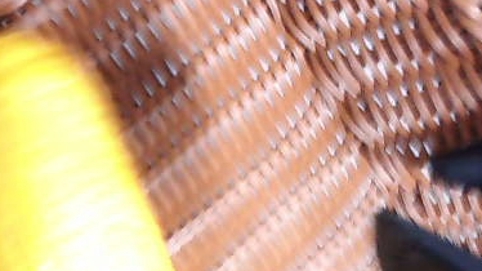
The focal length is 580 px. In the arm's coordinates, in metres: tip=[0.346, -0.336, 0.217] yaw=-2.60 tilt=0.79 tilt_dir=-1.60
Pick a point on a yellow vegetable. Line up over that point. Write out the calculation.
Yellow vegetable: pixel (75, 247)
Going straight down, the gripper lands at: (70, 248)
Error right in the picture ≈ 0.002 m
Error up in the picture ≈ 0.001 m
Picture right, in the arm's axes = (cos(yaw), sin(yaw)) = (cos(-2.60), sin(-2.60)) = (-0.857, -0.516)
Picture up, in the arm's axes = (-sin(yaw), cos(yaw)) = (0.516, -0.857)
Move = error right × picture right + error up × picture up = 0.002 × (-0.857, -0.516) + 0.001 × (0.516, -0.857) = (-0.001, -0.002) m
New position = tip + move = (0.346, -0.336) + (-0.001, -0.002) = (0.345, -0.338) m
Length of the move = √((-0.001)² + (-0.002)²) = 0.002 m
Already lined up (within 0.02 m)? 0.002 < 0.02, so yes
